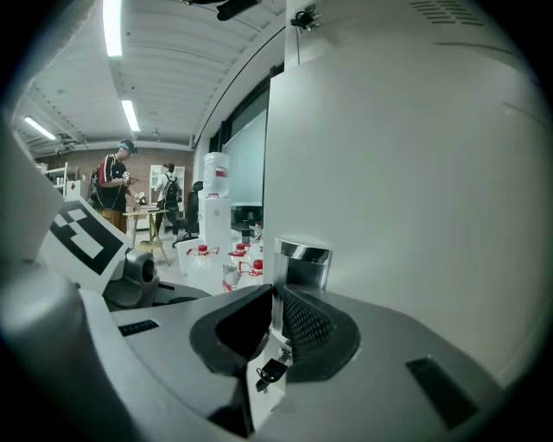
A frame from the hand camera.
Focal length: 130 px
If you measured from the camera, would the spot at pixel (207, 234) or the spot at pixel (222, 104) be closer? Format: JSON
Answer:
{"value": "spot at pixel (207, 234)"}
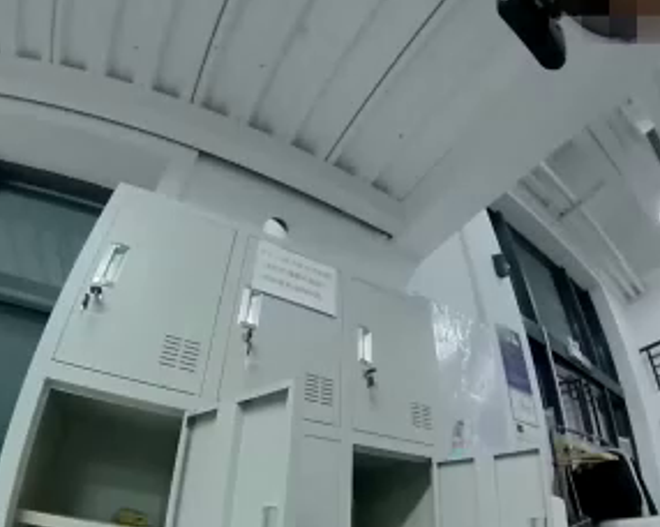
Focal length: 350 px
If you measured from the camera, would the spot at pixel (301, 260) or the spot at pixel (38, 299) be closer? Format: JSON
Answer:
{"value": "spot at pixel (301, 260)"}
